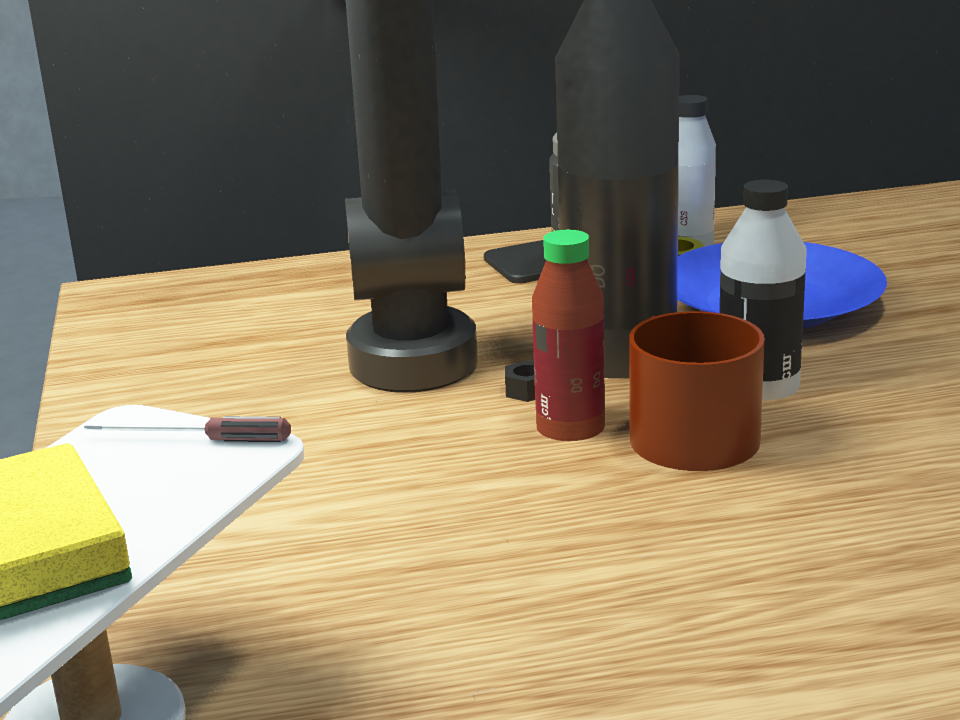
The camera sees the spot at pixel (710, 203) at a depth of 1.296 metres.
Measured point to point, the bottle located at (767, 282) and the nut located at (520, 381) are 0.189 metres apart.
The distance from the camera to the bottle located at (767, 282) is 0.984 metres.
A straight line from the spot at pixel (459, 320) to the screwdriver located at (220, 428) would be 0.376 metres long.
